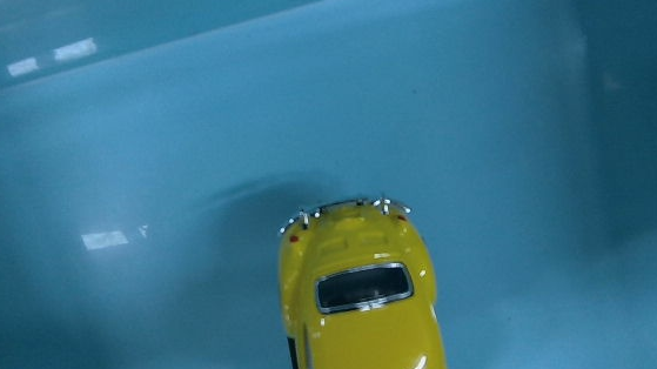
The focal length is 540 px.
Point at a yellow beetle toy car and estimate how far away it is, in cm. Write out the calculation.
Position in the image: (357, 274)
Endpoints: (288, 337), (433, 315)
Size in pixels = √((433 − 288)² + (337 − 315)²) = 147 px
Real size ≈ 3.7 cm
Depth = focal length × real size ÷ size in pixels = 540 × 3.7 ÷ 147 = 13.6 cm
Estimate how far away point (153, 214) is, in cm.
21.2
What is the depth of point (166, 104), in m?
0.20
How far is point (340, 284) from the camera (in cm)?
13.2
